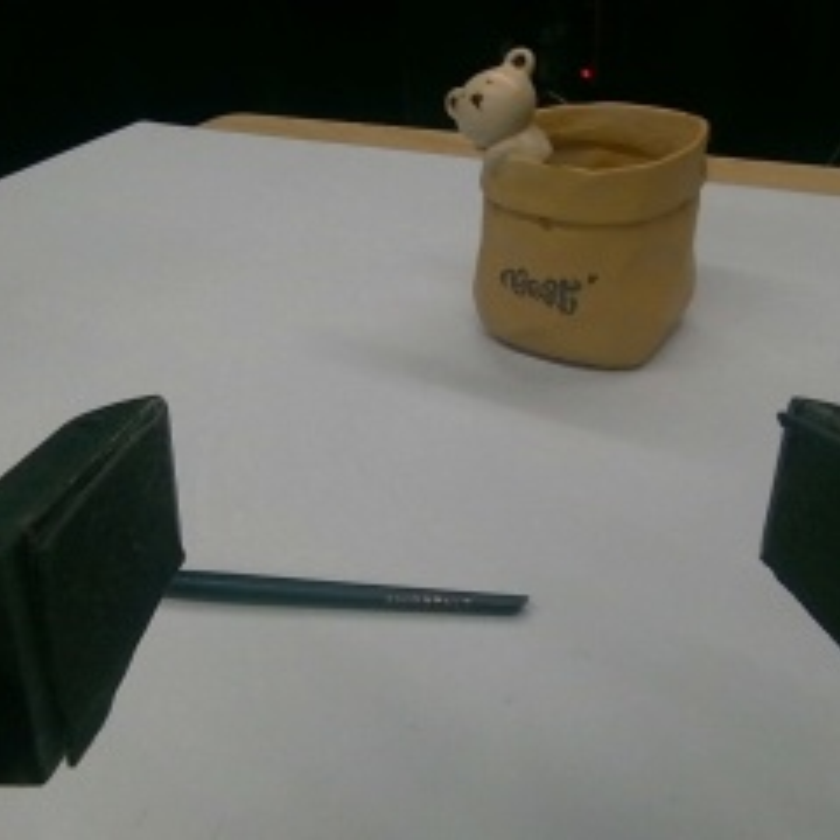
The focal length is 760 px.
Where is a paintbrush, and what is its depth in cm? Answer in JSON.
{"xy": [348, 593], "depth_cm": 20.9}
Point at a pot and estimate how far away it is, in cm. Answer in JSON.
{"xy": [582, 229], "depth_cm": 25.1}
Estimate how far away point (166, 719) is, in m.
0.191
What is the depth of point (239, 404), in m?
0.300
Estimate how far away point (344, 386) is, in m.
0.301
